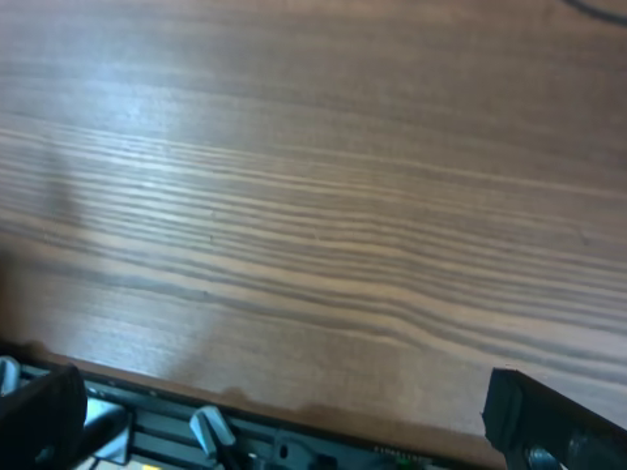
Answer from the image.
- If you measured straight from the point at [610, 107] to the black rail seen at [269, 438] with a ruler, what would you get, in centimeters?
- 37.2 cm.
- Please tell me the depth of the black rail seen at [269, 438] as seen from the camera. Give it in centimeters.
- 34.4 cm.
- i need the depth for the point at [188, 277]
Give it in centimeters.
- 37.5 cm.
- Is the camera closer to the point at [37, 93] than to the point at [466, 128]? Answer yes or no.
- No.
- Checking: how far is the point at [610, 107] from my camera right now, in centimeters?
- 33.1 cm.
- I'd like the distance from the camera to the point at [282, 154]. Give it in centimeters.
- 36.6 cm.
- Length of the straight line joining the point at [466, 128] and the point at [37, 93], in centimeters?
- 40.3 cm.
